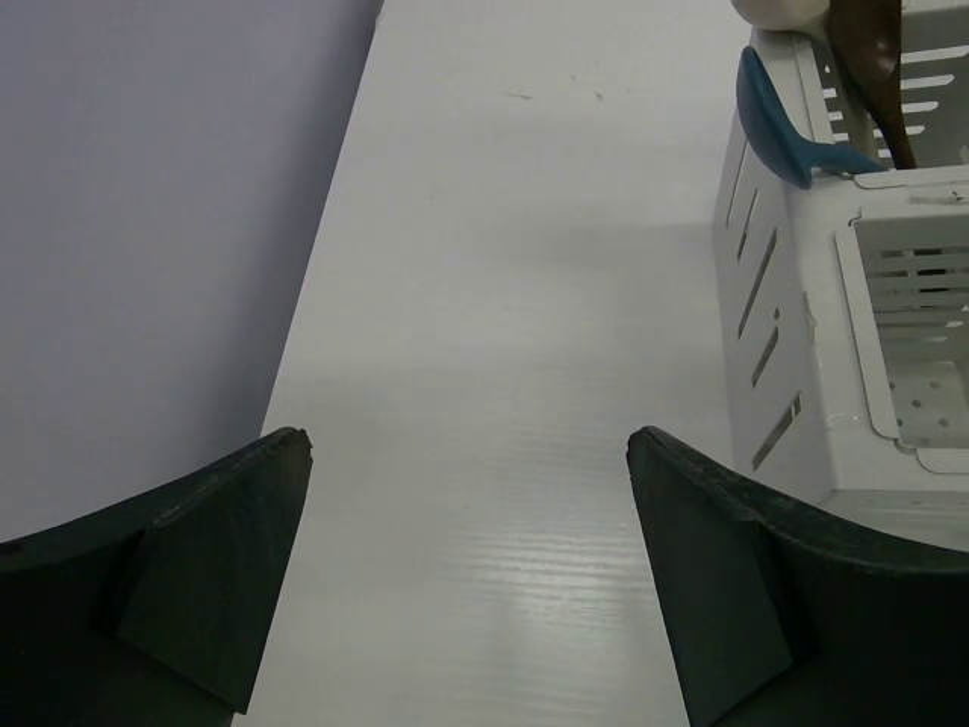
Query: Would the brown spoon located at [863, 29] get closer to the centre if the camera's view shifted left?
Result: No
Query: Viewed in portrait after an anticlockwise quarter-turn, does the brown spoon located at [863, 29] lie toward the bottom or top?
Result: Top
